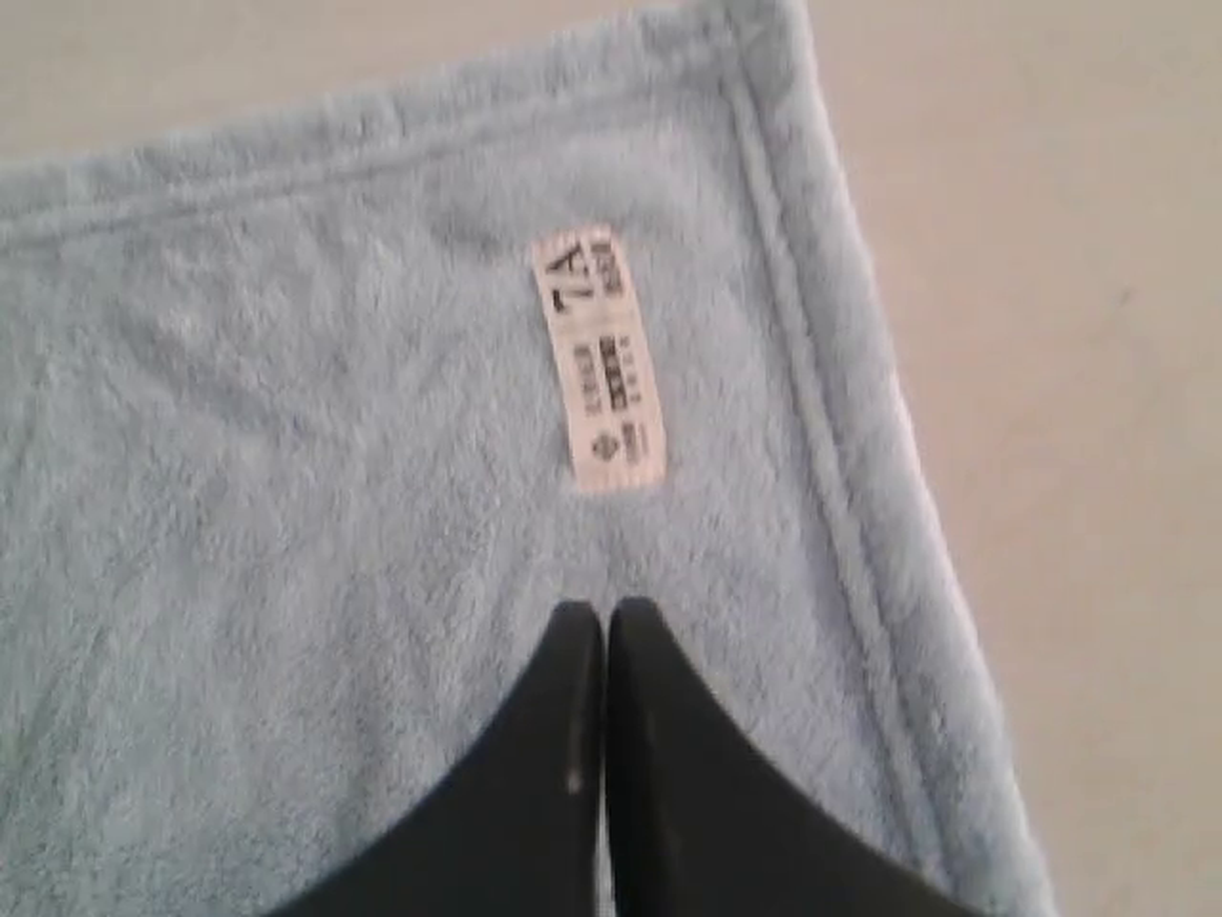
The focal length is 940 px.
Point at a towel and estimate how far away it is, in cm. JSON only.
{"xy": [298, 524], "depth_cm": 20.0}
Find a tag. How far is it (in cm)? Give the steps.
Location: (617, 438)
Opposite edges: (575, 229), (626, 486)
Size in pixels = √((626 - 575)² + (486 - 229)²) = 262 px
Actual size ≈ 6.1 cm
Depth = focal length × actual size / size in pixels = 940 × 6.1 / 262 = 21.9 cm
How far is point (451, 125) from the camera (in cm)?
22.5
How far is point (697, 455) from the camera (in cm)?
19.9
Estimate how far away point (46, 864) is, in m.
0.185
